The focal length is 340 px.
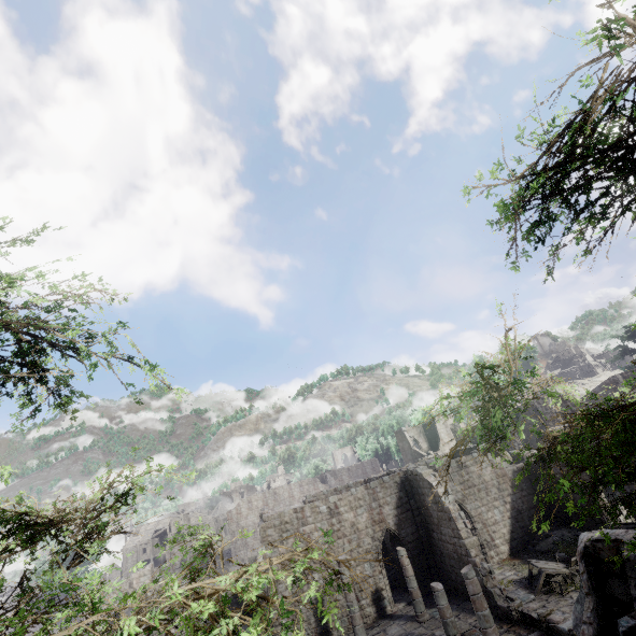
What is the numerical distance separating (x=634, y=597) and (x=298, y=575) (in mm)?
5581

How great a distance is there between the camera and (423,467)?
21916 mm

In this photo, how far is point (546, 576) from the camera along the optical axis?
18.8m

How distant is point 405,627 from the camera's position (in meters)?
17.9

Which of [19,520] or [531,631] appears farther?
[531,631]

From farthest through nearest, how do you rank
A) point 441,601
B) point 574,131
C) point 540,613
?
1. point 441,601
2. point 540,613
3. point 574,131

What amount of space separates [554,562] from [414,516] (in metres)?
7.76

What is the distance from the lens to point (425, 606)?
64.3ft

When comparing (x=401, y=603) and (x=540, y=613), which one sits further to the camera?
(x=401, y=603)

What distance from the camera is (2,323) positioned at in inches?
115

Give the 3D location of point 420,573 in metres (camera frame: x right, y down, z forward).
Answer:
(6.46, 16.05, 21.50)

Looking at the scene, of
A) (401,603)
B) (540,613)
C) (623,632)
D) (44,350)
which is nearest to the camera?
(44,350)

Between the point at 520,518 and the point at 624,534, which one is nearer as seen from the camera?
the point at 624,534

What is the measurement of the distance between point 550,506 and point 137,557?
7201cm

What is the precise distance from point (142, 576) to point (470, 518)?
984 inches

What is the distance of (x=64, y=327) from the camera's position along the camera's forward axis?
10.0ft

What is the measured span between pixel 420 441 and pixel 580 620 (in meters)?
46.3

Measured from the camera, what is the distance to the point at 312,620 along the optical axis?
1968cm

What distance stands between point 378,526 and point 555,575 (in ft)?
31.6

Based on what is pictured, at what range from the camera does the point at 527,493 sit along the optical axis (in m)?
24.8

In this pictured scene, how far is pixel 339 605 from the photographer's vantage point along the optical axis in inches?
793

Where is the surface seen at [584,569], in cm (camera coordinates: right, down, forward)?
(453, 427, 576)

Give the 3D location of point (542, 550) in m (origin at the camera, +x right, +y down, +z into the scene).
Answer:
(14.12, 14.57, 21.33)
